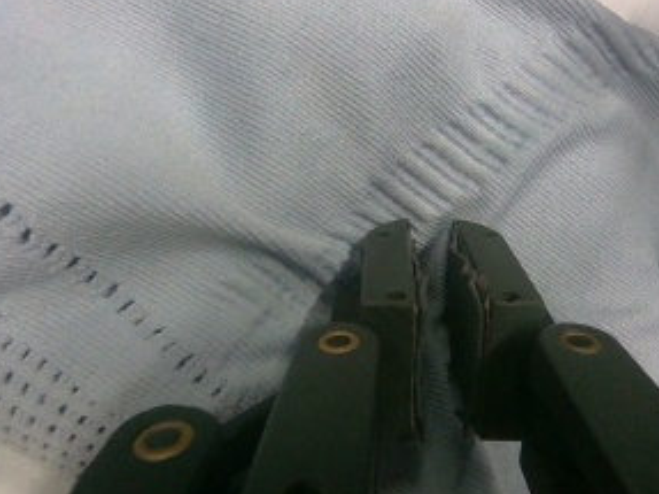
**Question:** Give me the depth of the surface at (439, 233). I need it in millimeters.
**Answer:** It's 99 millimeters away.

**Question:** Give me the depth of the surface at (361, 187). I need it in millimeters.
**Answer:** It's 98 millimeters away.

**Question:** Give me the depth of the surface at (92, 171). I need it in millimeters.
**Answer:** It's 102 millimeters away.

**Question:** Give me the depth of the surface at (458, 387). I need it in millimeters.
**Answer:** It's 87 millimeters away.

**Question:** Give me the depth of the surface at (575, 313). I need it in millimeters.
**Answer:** It's 98 millimeters away.

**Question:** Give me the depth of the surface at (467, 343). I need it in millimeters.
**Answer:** It's 80 millimeters away.

